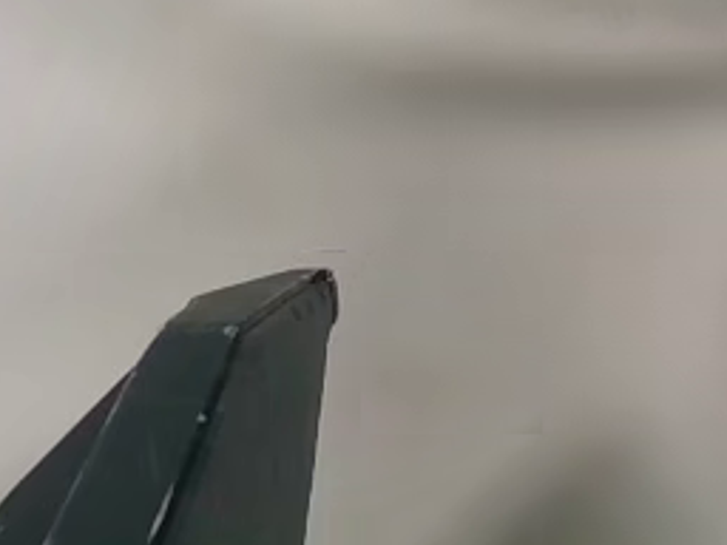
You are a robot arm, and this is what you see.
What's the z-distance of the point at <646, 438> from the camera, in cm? 11.8
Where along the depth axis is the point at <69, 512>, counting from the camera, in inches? 2.7
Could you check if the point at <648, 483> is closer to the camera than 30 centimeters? yes
